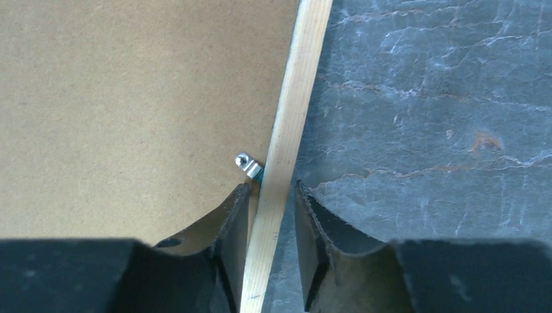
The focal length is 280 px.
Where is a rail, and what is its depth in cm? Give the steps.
Pixel: (295, 98)
Edges: (267, 152), (296, 158)
Size in pixels = √((296 − 267)² + (158 − 152)²) = 30 px
Actual size ≈ 1.6 cm
Distance = focal length × actual size / size in pixels = 280 × 1.6 / 30 = 14.9 cm
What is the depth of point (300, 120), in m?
0.15
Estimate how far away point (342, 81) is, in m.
0.15
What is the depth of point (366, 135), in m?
0.16
